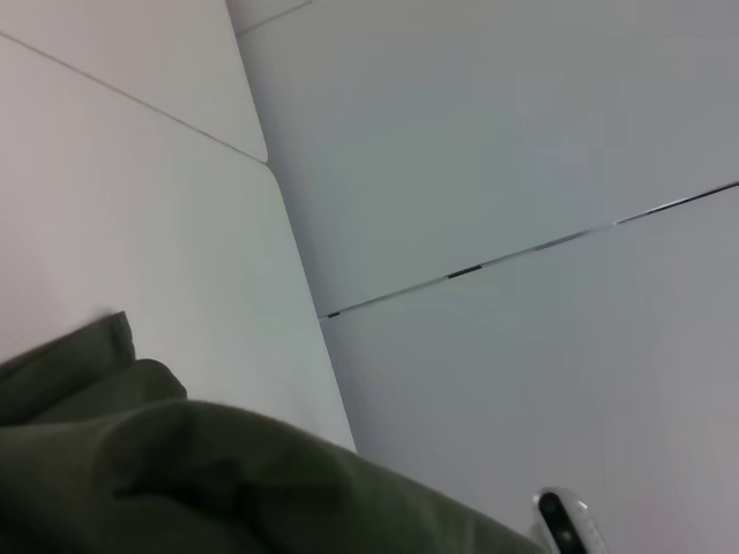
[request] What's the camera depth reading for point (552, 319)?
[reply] The camera is 812 mm from point (552, 319).
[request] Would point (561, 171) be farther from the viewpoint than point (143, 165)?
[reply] Yes
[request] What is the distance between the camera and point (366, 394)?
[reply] I'd estimate 869 mm.
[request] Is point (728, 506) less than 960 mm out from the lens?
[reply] Yes
